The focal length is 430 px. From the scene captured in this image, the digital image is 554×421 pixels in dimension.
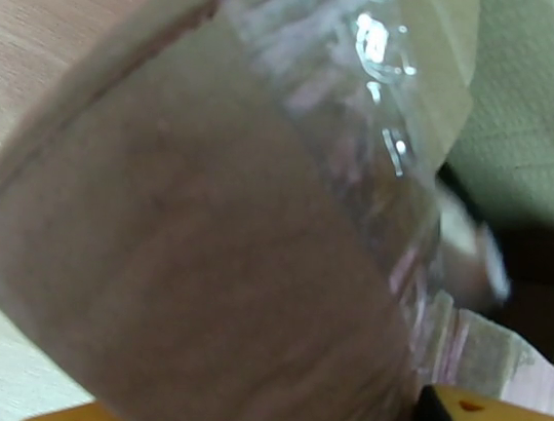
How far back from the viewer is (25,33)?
0.557ft

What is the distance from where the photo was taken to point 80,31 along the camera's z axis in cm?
18.4

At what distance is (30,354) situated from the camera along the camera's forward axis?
0.175 m

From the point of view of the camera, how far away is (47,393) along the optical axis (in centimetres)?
17.8

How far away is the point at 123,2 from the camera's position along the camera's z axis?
193mm

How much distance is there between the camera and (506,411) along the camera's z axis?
71 mm

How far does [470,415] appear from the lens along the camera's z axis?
0.237 feet

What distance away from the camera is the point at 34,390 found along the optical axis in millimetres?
175
